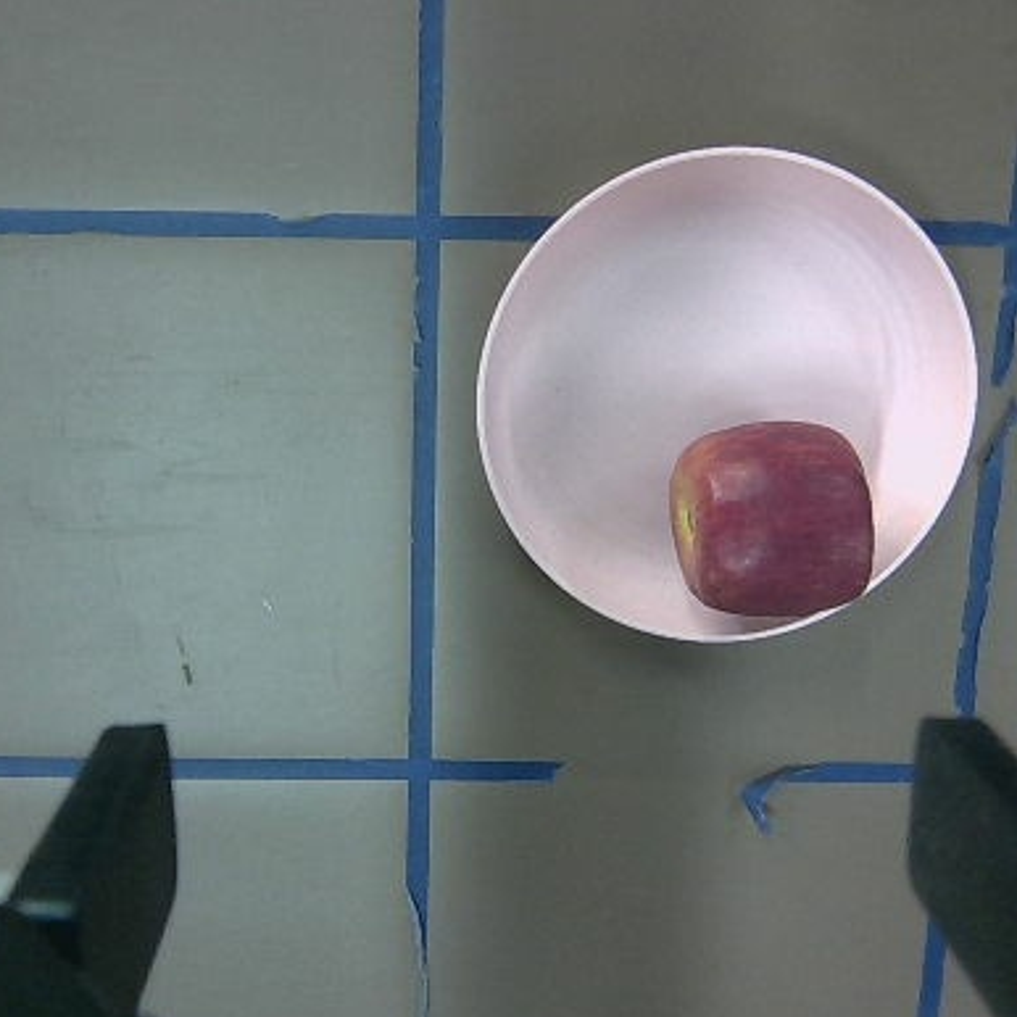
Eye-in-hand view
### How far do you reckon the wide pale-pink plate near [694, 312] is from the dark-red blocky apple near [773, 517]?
3.9 inches

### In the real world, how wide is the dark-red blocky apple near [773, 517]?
2.9 inches

